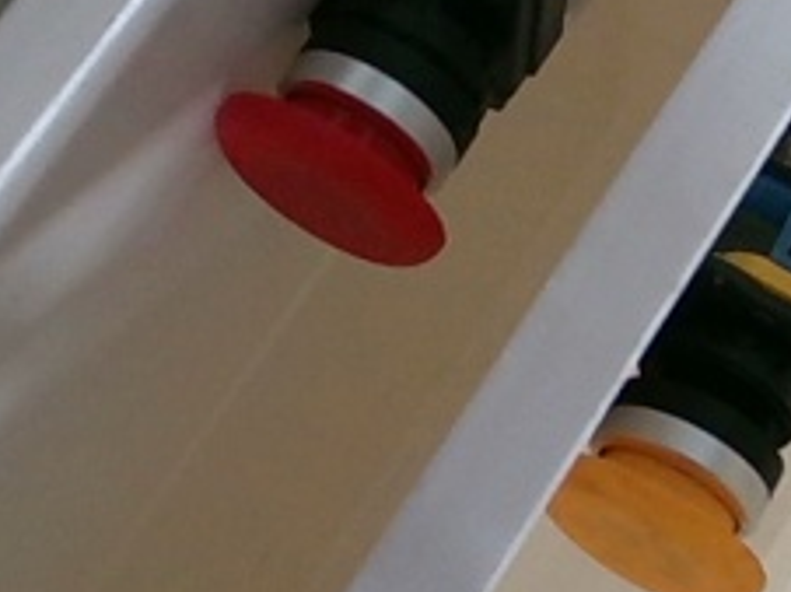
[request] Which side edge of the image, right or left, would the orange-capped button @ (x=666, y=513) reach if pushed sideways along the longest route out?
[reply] left
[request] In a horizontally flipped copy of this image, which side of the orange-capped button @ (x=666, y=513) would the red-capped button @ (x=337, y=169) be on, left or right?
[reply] right
